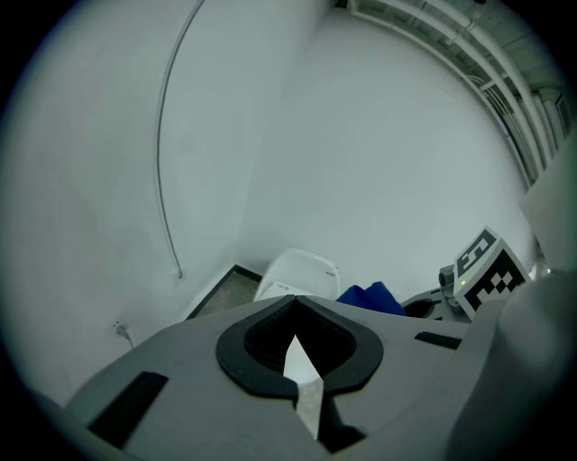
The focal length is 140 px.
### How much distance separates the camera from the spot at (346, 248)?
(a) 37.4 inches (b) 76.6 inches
(a) 37.4 inches

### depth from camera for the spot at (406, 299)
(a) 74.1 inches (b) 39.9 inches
(b) 39.9 inches

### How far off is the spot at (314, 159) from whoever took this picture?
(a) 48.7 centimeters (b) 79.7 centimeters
(b) 79.7 centimeters

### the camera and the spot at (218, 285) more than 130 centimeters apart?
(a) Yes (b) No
(b) No

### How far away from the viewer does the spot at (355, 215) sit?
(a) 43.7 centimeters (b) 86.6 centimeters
(b) 86.6 centimeters

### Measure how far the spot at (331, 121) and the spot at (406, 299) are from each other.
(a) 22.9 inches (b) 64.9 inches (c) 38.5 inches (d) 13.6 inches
(b) 64.9 inches

